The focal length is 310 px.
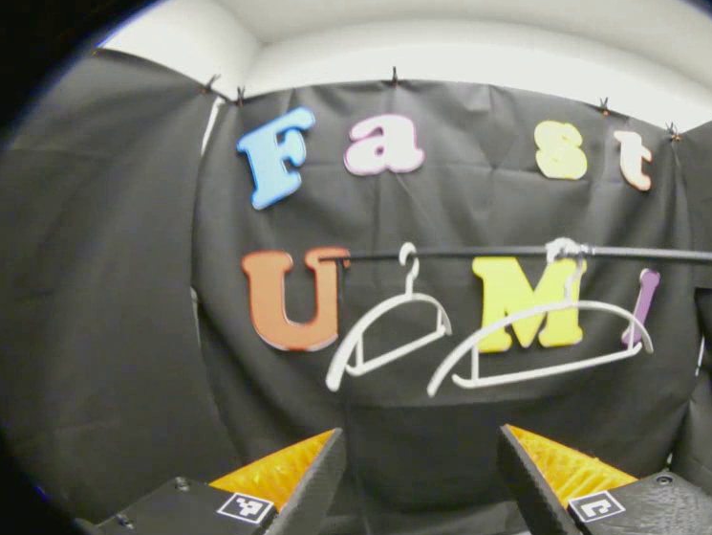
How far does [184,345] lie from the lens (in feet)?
2.209

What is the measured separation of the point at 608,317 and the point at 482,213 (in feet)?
1.631

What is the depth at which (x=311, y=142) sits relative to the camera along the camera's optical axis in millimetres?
783

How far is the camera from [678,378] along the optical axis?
50.0 centimetres

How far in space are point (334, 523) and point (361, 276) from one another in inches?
40.57

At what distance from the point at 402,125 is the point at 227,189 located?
1.696 feet

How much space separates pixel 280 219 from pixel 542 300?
0.714 metres

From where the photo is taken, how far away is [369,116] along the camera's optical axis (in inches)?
30.73

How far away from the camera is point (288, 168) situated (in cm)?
78.4

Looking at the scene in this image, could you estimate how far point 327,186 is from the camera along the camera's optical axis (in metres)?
0.763

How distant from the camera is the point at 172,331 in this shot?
2.126 ft

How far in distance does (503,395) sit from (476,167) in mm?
688

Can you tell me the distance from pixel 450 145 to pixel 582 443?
111.5cm

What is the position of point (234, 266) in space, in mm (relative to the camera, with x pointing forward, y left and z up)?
(783, 330, 11)

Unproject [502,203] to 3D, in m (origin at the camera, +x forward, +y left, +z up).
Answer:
(0.700, -0.361, 0.196)

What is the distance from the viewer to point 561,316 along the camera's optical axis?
64.2cm

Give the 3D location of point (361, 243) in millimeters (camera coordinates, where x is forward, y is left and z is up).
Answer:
(744, -13, 66)

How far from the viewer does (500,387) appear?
0.657m
